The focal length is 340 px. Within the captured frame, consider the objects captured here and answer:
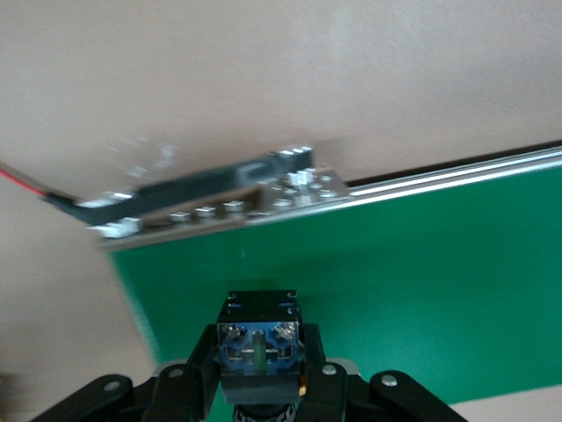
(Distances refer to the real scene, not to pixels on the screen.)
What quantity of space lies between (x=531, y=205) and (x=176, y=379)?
0.611 feet

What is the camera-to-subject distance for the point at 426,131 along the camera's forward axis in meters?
0.231

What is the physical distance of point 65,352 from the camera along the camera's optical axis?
280 millimetres

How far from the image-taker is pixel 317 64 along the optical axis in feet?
0.702

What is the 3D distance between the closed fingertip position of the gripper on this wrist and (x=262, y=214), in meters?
0.063

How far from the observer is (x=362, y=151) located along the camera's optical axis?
23.3cm

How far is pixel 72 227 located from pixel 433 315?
0.248 metres

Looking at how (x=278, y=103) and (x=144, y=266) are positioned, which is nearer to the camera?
(x=144, y=266)

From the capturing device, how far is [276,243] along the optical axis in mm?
178

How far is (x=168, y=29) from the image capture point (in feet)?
0.669

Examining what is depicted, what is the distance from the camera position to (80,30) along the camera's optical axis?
0.663 feet

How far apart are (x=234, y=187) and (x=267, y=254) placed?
0.041m

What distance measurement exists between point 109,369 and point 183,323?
0.488 feet

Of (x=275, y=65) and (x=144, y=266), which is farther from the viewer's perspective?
(x=275, y=65)

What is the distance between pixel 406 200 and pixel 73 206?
217 mm

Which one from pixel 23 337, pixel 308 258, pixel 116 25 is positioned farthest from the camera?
pixel 23 337

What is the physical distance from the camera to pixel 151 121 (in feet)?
0.726

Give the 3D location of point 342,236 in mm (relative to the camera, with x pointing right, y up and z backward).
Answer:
(31, -11, -178)

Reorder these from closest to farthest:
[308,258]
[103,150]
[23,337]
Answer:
[308,258] < [103,150] < [23,337]

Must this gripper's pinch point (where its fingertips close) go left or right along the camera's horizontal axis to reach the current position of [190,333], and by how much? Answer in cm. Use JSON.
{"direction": "left", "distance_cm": 4.4}

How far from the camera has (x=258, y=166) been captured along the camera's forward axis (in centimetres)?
19.1

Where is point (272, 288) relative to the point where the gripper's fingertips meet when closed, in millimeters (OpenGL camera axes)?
(4, 22, -22)

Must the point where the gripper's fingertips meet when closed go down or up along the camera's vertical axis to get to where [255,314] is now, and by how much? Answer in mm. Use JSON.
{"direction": "up", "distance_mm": 20}

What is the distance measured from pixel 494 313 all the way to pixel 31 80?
31.2 centimetres

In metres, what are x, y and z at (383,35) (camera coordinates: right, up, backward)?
(0.062, 0.111, -0.210)

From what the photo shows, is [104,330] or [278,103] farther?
[104,330]

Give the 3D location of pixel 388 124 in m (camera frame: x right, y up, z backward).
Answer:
(0.070, 0.061, -0.228)
